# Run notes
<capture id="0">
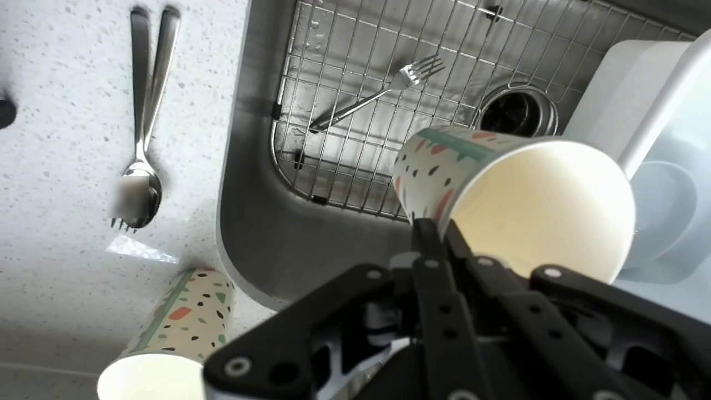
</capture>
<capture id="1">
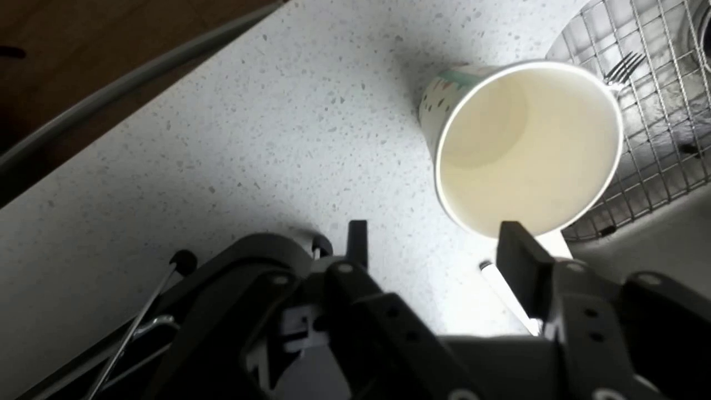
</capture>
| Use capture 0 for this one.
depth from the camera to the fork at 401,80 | 20.4 in |
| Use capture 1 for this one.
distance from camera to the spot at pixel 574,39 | 19.2 in |
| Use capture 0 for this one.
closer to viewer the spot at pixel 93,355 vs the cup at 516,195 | The cup at 516,195 |
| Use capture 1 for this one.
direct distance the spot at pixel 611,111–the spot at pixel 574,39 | 15.3 in |
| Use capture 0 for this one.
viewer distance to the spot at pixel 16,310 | 15.2 in |
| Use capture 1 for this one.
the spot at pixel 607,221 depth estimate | 23.4 in |
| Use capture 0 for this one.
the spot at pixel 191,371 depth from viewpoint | 11.7 in |
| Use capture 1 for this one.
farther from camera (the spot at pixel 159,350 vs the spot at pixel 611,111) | The spot at pixel 159,350 |
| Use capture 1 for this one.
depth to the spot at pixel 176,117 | 11.0 in |
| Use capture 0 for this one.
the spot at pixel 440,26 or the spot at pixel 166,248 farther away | The spot at pixel 440,26 |
